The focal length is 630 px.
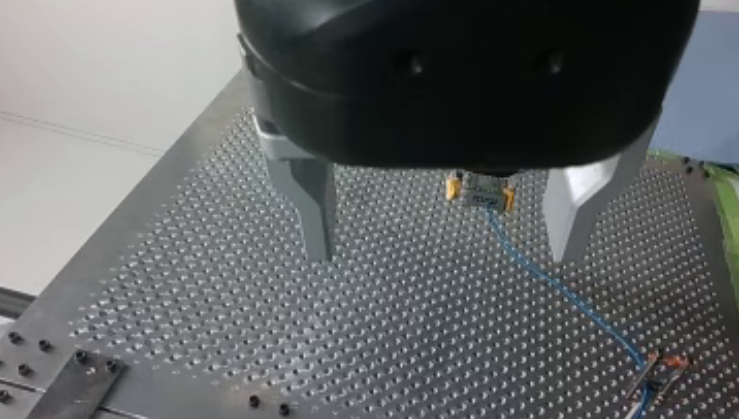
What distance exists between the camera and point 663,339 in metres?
0.736

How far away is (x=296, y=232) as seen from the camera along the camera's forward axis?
79.5 cm

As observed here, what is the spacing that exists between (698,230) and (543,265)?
284 millimetres

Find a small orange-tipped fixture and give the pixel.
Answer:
(663,370)

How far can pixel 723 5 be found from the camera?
4.361 ft

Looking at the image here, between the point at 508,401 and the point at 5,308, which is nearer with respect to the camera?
the point at 508,401

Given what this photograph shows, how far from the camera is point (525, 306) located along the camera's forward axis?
74.8 cm

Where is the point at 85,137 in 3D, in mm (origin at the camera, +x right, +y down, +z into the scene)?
(-884, -225, 2008)

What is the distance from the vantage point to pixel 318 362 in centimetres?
64.9

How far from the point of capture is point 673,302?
0.788m

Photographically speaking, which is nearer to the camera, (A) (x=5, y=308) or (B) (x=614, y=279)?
(A) (x=5, y=308)

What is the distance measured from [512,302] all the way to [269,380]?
1.005 feet

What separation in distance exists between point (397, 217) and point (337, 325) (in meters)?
0.208

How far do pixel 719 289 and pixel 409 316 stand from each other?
433 millimetres

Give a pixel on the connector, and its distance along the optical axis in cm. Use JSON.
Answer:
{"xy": [479, 192], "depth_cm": 70.8}

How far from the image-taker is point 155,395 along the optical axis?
1.958 ft

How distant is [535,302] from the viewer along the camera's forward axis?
0.757 metres

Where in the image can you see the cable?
(564, 289)

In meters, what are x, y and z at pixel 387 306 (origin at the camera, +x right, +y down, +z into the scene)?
(0.020, 0.112, 0.720)

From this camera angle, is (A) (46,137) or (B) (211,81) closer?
(B) (211,81)
